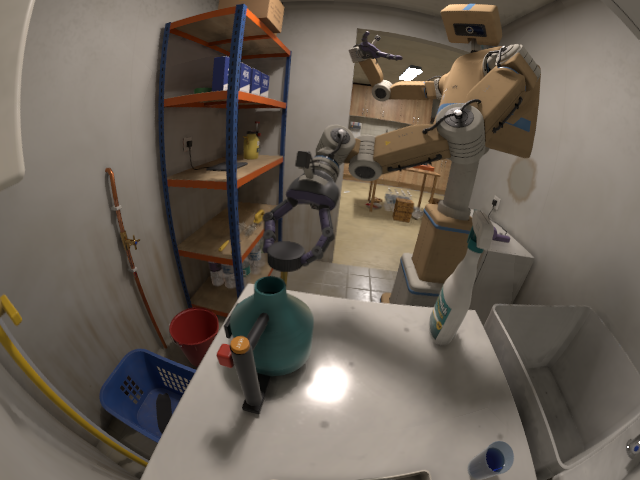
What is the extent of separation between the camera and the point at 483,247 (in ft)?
1.16

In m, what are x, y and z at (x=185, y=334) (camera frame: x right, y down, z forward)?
(-0.788, 0.554, 1.236)

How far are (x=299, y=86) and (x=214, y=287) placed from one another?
64.89 inches

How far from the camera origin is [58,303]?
0.54 m

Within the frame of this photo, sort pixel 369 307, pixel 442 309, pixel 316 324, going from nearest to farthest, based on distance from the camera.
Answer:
pixel 442 309 → pixel 316 324 → pixel 369 307

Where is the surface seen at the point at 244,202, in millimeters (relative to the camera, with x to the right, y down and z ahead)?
(-660, -328, 2086)

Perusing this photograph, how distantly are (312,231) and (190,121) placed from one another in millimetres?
1351

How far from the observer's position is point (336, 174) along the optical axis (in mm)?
430

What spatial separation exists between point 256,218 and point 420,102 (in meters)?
4.90

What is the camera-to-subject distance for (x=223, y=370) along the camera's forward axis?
36.6cm

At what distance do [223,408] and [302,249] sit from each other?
0.939 feet

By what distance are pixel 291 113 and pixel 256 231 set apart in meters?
0.97

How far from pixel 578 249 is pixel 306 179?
3.851ft

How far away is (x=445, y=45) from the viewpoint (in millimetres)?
1342

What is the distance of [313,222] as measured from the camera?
2156 millimetres

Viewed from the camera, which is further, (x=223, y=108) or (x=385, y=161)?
(x=223, y=108)

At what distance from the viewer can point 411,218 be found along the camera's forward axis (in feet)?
11.85

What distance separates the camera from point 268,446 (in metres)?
0.26

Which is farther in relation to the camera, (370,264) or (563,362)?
(370,264)

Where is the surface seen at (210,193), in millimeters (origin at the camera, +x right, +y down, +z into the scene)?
(-820, -348, 1714)

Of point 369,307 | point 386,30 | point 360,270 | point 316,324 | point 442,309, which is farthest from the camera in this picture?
point 360,270

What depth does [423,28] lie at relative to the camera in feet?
4.26

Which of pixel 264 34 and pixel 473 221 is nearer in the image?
pixel 473 221
